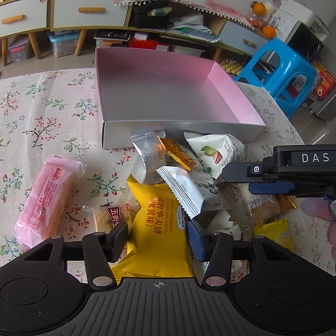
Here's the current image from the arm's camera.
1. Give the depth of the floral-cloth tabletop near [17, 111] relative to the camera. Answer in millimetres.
212 mm.
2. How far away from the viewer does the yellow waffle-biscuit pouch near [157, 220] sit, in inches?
5.3 in.
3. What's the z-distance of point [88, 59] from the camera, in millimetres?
852 mm.
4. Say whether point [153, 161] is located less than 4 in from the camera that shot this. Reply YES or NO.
NO.
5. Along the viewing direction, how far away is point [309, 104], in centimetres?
152.6 cm.
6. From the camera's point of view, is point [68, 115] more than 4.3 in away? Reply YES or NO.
YES.
